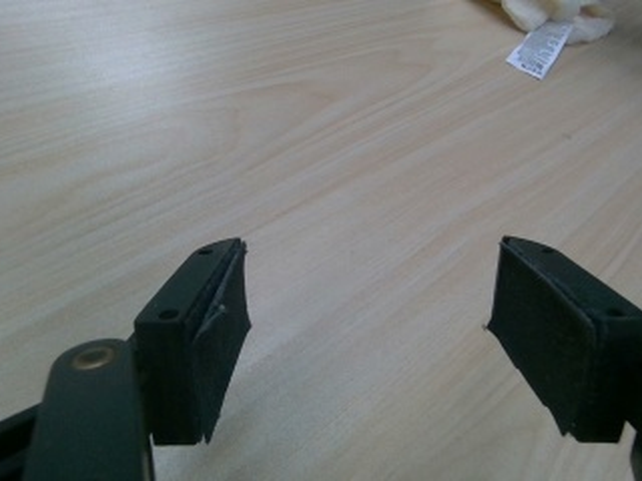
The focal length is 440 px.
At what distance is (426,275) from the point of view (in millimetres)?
186

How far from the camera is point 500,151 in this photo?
242 mm

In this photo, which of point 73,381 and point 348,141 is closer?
point 73,381

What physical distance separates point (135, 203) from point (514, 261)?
143 millimetres

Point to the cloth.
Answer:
(554,15)

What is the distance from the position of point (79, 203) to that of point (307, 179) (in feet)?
0.308

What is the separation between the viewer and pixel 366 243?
0.617 ft

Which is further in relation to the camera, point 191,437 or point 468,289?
point 468,289

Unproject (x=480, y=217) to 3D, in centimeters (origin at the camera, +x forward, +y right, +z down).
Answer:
(21.1, 7.8, -1.1)

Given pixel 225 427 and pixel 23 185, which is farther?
pixel 23 185

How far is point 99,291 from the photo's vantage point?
0.500 ft

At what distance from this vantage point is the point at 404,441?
5.76 inches

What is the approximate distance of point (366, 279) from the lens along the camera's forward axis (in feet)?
0.584

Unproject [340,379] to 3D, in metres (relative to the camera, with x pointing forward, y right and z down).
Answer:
(0.153, 0.007, 0.049)

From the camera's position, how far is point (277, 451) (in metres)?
0.137

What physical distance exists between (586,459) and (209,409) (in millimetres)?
149

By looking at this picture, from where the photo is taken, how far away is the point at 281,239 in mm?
180
